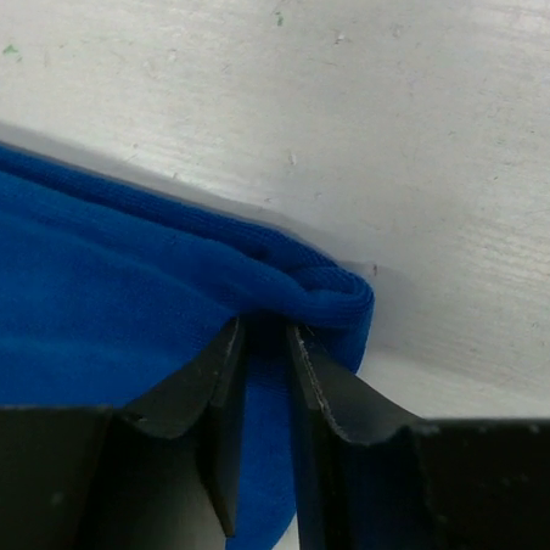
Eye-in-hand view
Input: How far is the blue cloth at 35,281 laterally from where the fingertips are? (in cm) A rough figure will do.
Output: Left by 8 cm.
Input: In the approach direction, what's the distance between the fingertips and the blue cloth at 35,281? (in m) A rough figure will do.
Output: 0.02 m.
